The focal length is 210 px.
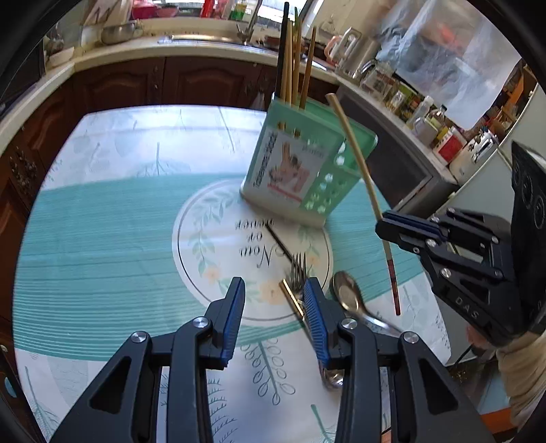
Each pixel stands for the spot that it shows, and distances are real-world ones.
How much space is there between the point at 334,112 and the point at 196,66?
653 millimetres

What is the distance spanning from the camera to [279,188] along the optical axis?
0.26 m

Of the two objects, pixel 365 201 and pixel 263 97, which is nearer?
pixel 365 201

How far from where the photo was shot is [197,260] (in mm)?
222

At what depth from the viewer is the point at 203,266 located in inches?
8.66

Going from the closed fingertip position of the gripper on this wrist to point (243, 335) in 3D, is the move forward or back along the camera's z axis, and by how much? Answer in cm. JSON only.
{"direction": "forward", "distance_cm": 6.3}

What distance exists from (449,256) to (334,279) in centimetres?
16.0

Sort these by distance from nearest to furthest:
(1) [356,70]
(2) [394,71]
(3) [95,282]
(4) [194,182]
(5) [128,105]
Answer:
(3) [95,282]
(4) [194,182]
(5) [128,105]
(2) [394,71]
(1) [356,70]

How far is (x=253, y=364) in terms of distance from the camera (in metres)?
0.18

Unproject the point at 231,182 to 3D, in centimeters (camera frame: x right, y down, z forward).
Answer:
(-6.1, -7.2, 30.4)

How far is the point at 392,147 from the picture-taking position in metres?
0.65

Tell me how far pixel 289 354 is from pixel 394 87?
3.947 ft

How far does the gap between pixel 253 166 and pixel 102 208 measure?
211mm

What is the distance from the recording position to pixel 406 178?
62.2cm

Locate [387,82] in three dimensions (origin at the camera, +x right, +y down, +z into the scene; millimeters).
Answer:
(595, -760, 757)

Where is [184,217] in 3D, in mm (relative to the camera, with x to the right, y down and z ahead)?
(-109, -15, 245)

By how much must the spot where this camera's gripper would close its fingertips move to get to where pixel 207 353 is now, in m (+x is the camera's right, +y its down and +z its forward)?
(-0.024, 0.011, -0.064)

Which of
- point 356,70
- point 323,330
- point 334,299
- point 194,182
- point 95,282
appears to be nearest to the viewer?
point 323,330

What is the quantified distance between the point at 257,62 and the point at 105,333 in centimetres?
90.2

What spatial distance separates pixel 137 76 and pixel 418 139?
109.7cm

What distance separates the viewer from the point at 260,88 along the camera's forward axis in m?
0.73

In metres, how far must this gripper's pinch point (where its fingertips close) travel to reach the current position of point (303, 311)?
0.12

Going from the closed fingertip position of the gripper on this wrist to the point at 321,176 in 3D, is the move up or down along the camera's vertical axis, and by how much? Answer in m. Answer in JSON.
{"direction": "up", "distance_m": 0.098}

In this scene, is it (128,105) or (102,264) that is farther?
(128,105)

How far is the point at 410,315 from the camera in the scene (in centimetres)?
27.4

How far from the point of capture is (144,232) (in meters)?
0.21

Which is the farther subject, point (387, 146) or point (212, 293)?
point (387, 146)
